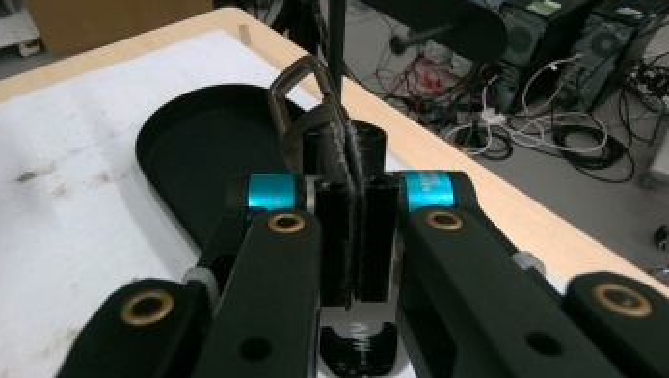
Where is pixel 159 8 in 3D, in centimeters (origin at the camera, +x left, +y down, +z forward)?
(75.0, -77.1, 172.1)

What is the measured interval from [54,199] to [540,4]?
1412mm

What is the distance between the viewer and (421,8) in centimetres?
20.6

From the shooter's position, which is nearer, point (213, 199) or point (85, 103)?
point (213, 199)

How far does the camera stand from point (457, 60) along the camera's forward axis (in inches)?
62.83

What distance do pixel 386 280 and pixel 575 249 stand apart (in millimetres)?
322

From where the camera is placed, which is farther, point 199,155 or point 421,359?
point 199,155

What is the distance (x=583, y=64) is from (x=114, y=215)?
1525 millimetres

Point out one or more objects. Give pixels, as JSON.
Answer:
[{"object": "metal clip", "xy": [301, 110]}]

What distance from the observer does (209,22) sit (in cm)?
60.2

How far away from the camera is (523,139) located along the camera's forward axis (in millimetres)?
1415

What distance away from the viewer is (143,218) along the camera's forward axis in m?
0.34

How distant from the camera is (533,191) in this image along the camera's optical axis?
4.157ft

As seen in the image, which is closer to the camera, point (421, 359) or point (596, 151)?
point (421, 359)

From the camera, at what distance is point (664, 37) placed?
1852 mm

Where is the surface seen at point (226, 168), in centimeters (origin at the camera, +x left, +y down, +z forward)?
(9.9, -1.9, 37.8)

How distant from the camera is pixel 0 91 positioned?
1.522ft

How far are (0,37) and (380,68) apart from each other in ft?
5.00
